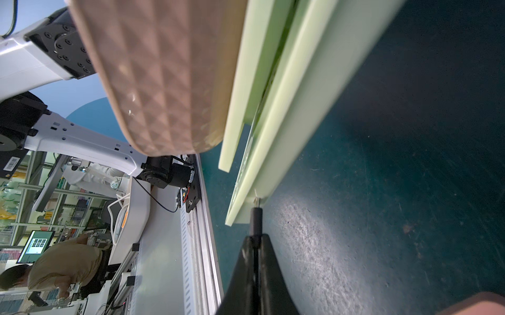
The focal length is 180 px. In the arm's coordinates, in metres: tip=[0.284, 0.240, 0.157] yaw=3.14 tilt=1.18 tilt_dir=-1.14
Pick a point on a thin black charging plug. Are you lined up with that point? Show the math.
Thin black charging plug: pixel (255, 221)
Where the gripper would land, going straight down: (356, 254)
Gap right in the image ≈ 0.007 m (as if seen from straight overhead; perspective puts the point's pixel left of the landing spot)
Gap up in the image ≈ 0.012 m
Image right, in the arm's axes = (cos(yaw), sin(yaw)) = (cos(3.14), sin(3.14)) = (-1.000, 0.002)
Image up, in the arm's axes = (-sin(yaw), cos(yaw)) = (-0.002, -1.000)
Move = gap right × image right + gap up × image up = 0.007 × (-1.000, 0.002) + 0.012 × (-0.002, -1.000) = (-0.007, -0.012) m
Target = tip + move = (0.284, 0.240) + (-0.007, -0.012) = (0.277, 0.228) m
Length of the move = √((-0.007)² + (-0.012)²) = 0.014 m
Lined up (within 0.02 m)? 0.014 < 0.02, so yes
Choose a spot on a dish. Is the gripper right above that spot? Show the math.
Dish: pixel (163, 68)
Where the gripper would land, going straight down: (356, 254)
Gap right in the image ≈ 0.034 m (as if seen from straight overhead; perspective puts the point's pixel left of the landing spot)
Gap up in the image ≈ 0.041 m
Image right, in the arm's axes = (cos(yaw), sin(yaw)) = (cos(3.14), sin(3.14)) = (-1.000, 0.002)
Image up, in the arm's axes = (-sin(yaw), cos(yaw)) = (-0.002, -1.000)
Move = gap right × image right + gap up × image up = 0.034 × (-1.000, 0.002) + 0.041 × (-0.002, -1.000) = (-0.034, -0.041) m
Target = tip + move = (0.284, 0.240) + (-0.034, -0.041) = (0.250, 0.199) m
Length of the move = √((-0.034)² + (-0.041)²) = 0.053 m
Lined up (within 0.02 m)? 0.053 ≥ 0.02, so no
